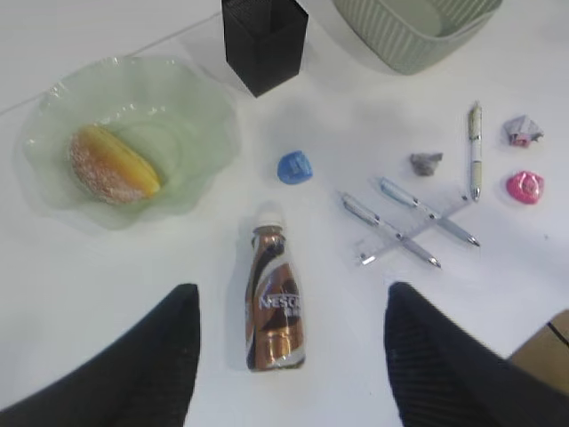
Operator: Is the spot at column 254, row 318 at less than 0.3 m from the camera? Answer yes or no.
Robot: no
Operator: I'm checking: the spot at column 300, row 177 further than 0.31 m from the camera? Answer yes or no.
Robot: yes
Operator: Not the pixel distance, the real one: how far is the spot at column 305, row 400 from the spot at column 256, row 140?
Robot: about 0.303 m
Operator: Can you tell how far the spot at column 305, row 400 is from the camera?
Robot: about 0.449 m
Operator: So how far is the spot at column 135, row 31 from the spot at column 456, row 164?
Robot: about 0.458 m
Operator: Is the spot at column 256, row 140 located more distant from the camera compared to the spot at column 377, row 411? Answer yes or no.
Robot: yes
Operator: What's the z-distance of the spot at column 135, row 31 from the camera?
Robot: about 0.593 m
